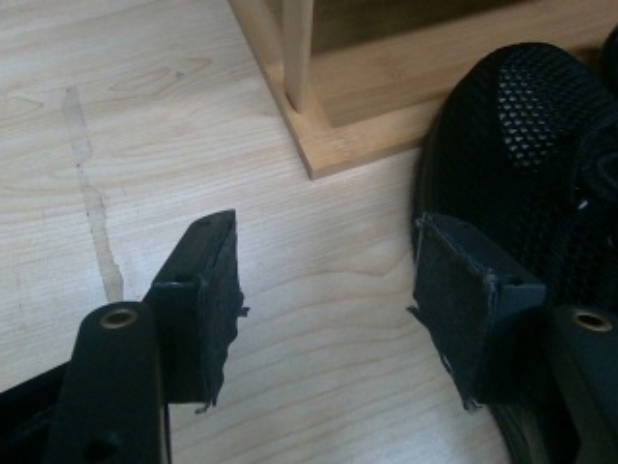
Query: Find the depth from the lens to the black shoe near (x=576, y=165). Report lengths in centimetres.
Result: 14 centimetres
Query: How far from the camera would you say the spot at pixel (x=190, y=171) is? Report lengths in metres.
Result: 0.22 metres
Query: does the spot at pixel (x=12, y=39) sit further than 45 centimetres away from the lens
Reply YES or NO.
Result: NO
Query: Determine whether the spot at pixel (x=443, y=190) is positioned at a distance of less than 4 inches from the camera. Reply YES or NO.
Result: NO
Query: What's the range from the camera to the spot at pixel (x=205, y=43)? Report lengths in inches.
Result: 10 inches
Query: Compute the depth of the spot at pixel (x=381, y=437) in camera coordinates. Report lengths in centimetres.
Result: 17 centimetres
